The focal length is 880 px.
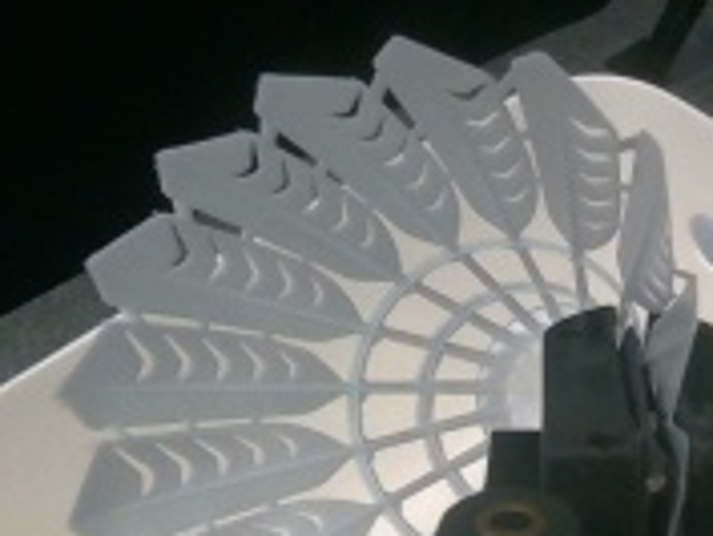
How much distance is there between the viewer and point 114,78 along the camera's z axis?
1.191 m

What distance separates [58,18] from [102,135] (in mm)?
157

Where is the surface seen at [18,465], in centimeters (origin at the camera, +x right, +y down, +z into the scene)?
(-9.4, 5.7, 27.2)

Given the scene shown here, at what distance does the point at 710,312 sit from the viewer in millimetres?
298

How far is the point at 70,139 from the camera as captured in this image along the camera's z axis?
121.7 centimetres

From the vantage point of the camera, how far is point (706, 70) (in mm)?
1444

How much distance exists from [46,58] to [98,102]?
0.263ft

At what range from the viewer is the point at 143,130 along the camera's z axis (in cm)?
124.7

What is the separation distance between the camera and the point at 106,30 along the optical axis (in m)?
1.154

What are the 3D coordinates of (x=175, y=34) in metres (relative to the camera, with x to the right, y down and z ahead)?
(-0.215, -0.288, 1.186)

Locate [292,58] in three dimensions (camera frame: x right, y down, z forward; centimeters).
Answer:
(-7.9, -28.4, 126.9)

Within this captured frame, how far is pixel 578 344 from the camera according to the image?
0.106m

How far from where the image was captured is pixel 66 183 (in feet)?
4.091

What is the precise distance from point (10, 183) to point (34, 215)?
5.6cm

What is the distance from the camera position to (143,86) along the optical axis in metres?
1.213
